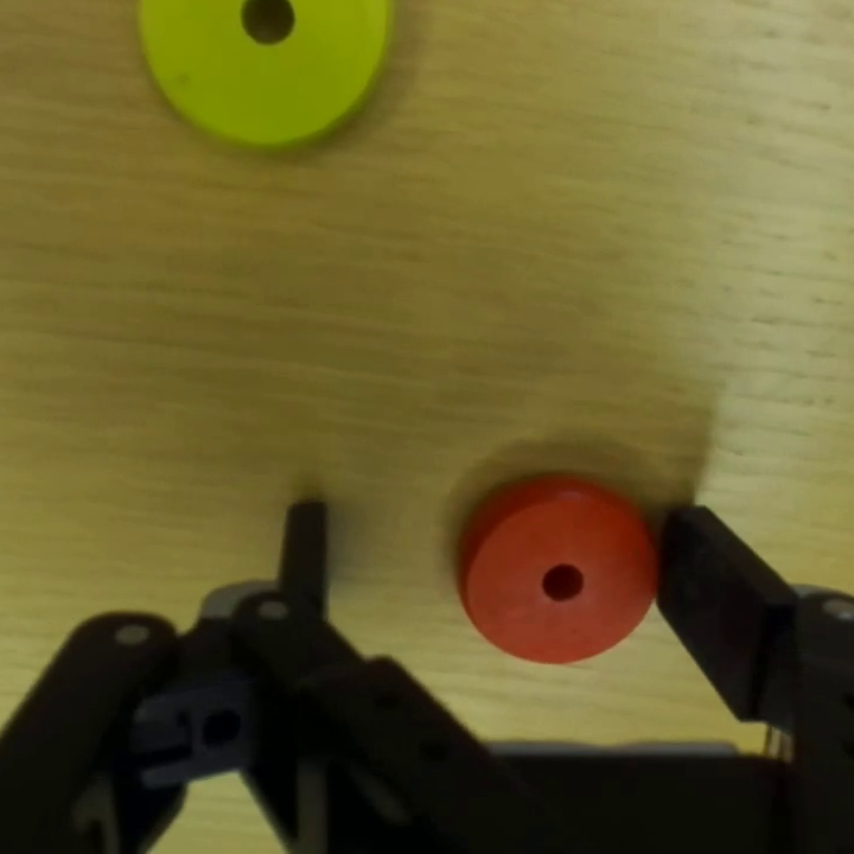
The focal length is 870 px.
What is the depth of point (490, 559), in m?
0.16
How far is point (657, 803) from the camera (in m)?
0.09
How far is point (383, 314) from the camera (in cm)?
15.3
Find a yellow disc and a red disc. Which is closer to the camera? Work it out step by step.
Yellow disc: pixel (265, 63), depth: about 12.8 cm
Red disc: pixel (559, 553), depth: about 15.9 cm
Depths: 12.8 < 15.9
Answer: yellow disc
